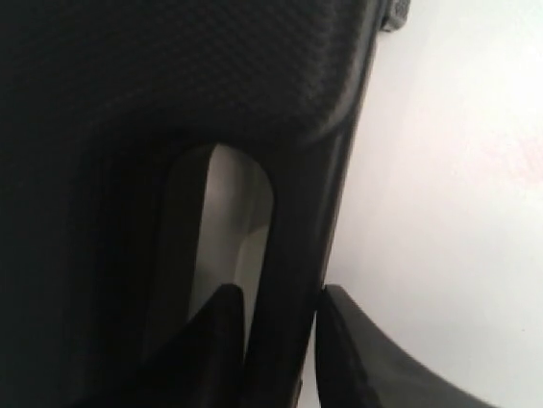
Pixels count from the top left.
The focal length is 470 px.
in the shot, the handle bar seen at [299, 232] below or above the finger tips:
above
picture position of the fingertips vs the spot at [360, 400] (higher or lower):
higher
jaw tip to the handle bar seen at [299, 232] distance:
3 cm
